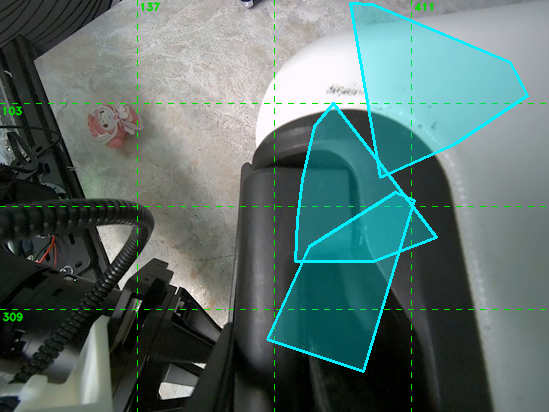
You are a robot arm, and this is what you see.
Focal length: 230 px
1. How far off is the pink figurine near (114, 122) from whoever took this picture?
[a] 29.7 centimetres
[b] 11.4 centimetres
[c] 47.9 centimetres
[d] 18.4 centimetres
a
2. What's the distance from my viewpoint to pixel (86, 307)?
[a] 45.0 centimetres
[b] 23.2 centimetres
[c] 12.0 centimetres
c
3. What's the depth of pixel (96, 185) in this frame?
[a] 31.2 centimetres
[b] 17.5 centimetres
a
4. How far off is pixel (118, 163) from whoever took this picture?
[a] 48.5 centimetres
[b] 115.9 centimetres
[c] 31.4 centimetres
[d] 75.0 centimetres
c
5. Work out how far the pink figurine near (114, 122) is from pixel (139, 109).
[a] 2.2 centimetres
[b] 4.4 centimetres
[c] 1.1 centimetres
b
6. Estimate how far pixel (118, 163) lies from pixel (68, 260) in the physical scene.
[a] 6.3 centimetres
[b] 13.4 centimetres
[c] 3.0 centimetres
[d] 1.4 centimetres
b
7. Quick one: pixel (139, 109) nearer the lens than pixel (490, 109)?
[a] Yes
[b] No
b
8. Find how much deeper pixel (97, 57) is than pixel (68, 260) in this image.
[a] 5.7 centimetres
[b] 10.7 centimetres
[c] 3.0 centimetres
a
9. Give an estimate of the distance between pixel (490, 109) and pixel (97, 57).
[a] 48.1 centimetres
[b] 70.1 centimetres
a
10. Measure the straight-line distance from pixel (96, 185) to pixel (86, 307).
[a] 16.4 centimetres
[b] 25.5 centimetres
b
